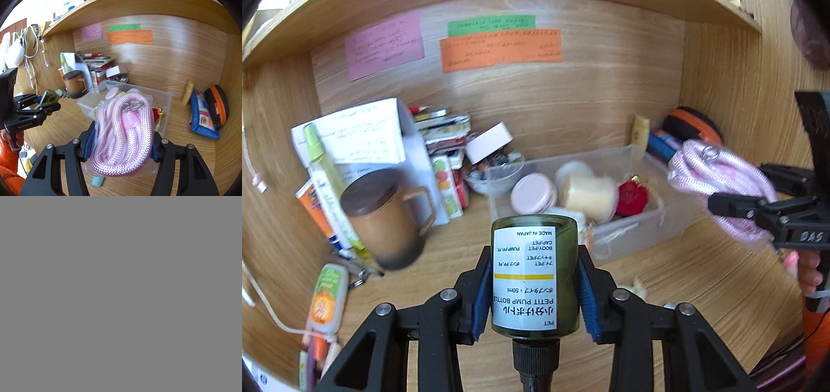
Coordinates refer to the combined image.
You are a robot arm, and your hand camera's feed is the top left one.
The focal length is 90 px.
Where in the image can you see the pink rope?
[122, 135]

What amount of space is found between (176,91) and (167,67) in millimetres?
114

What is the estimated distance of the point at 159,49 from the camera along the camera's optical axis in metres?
0.299

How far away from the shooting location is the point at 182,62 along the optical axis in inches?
10.88

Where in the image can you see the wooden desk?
(201, 148)

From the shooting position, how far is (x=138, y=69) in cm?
39.8

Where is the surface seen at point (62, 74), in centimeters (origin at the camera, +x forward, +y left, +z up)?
(45.9, 33.6, 15.2)

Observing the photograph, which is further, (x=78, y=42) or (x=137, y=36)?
(x=78, y=42)

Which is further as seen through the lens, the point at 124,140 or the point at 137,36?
the point at 137,36

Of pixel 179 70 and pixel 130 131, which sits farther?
pixel 179 70

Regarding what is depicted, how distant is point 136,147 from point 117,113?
0.047m

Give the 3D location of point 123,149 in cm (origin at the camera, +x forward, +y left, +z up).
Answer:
(8.3, -0.4, -4.9)

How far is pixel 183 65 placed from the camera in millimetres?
282

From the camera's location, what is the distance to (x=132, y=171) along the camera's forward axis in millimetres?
64

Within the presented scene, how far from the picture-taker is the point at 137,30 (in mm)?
291

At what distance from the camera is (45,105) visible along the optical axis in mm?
148

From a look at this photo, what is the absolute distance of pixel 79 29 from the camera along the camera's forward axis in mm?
391

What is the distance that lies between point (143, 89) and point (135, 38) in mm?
218

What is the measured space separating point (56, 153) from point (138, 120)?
91mm
